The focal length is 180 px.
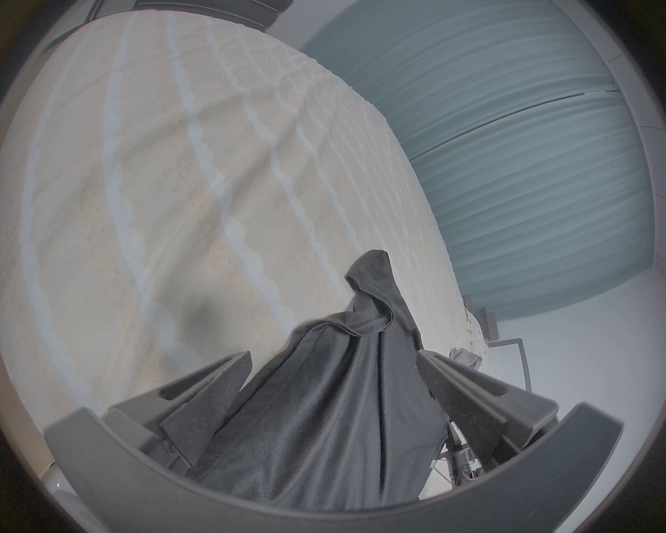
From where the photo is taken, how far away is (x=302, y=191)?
0.641 feet

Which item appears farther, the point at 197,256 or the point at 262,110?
the point at 262,110

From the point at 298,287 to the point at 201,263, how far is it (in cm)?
8.3

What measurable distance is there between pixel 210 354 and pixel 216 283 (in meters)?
0.047

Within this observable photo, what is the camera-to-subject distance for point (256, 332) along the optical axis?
122mm

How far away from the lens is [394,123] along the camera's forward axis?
45.33 inches

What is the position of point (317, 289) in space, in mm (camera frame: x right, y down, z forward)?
(-14, 23, 177)

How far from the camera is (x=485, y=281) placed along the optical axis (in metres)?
1.318

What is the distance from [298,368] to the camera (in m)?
0.134

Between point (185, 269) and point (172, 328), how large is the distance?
0.038 metres

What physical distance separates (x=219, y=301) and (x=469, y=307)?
6.338 feet

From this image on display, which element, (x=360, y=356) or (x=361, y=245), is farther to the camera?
(x=361, y=245)

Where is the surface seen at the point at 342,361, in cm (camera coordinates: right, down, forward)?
(1.1, 9.5, 16.8)

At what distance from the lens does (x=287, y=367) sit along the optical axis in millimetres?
127

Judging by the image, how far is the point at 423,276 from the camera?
0.465 m

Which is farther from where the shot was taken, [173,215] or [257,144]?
[257,144]

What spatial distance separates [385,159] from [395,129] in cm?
103.5

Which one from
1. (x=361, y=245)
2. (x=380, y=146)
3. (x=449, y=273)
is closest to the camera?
(x=361, y=245)

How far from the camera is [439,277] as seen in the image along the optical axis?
0.650 meters

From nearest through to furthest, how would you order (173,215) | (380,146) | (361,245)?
(173,215), (361,245), (380,146)

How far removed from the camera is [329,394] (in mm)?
144

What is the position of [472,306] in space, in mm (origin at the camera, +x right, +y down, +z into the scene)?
(1430, 411, 1516)

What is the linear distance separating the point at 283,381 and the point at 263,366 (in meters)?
0.020
